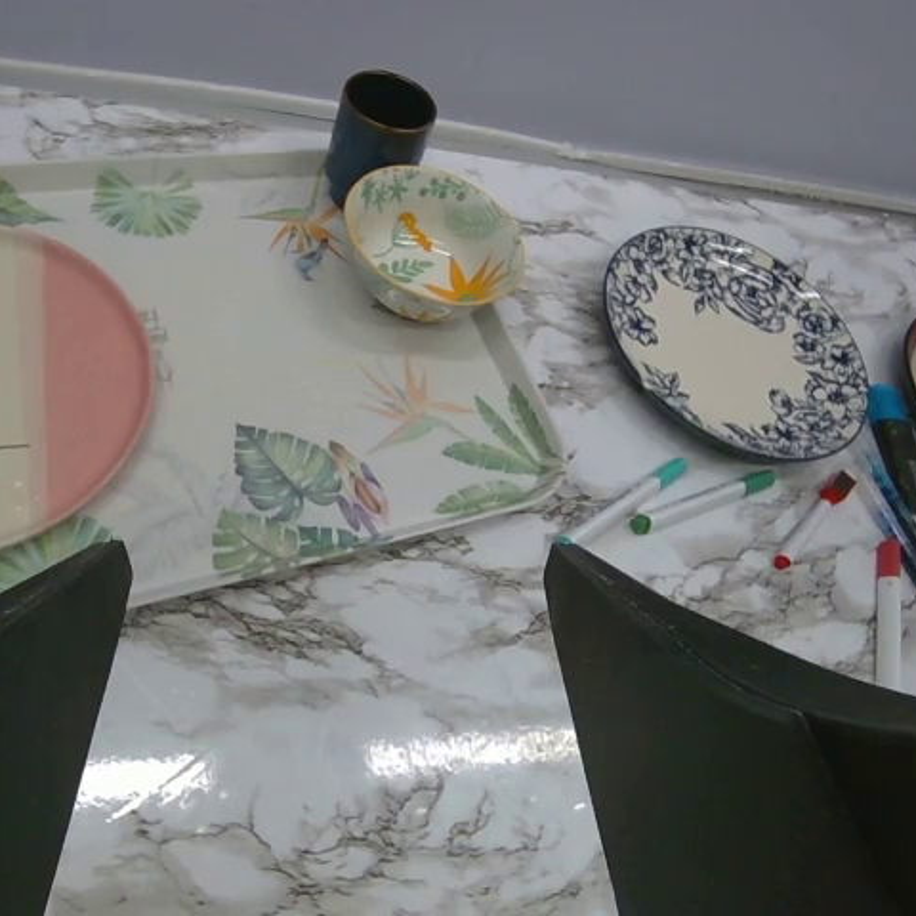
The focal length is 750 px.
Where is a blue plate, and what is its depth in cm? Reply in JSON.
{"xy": [720, 333], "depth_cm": 56.7}
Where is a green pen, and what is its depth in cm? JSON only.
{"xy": [699, 504], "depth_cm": 48.2}
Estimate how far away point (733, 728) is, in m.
0.075
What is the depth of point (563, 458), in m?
0.460
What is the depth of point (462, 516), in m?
0.437
